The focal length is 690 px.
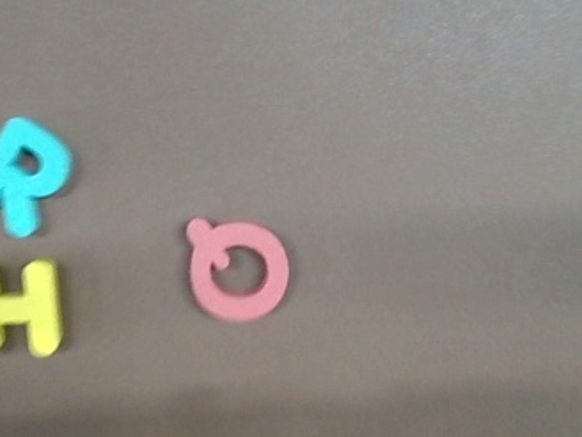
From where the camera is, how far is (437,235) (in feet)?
0.779

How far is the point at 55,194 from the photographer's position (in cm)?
22.3

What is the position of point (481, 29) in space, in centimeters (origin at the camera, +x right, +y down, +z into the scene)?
(6.1, -6.1, 23.0)

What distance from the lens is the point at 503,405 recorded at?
248 mm

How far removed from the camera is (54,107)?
0.722ft

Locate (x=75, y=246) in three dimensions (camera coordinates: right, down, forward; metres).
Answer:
(-0.073, 0.009, 0.226)

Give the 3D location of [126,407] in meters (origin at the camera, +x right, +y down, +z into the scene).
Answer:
(-0.057, 0.066, 0.235)

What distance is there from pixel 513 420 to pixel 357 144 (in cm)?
11.1

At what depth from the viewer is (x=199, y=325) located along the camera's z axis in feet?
0.767

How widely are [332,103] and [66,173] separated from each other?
0.090 meters

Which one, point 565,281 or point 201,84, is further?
point 565,281

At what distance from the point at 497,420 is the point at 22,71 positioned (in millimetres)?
201

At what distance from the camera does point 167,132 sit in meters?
0.225

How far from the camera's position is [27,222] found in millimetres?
217

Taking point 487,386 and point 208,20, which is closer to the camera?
point 208,20

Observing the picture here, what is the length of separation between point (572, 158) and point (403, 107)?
2.30 inches

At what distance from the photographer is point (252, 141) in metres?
0.228

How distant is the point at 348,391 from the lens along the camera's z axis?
24.2cm

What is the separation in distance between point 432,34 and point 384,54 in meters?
0.016

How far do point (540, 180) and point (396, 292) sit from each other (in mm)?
60
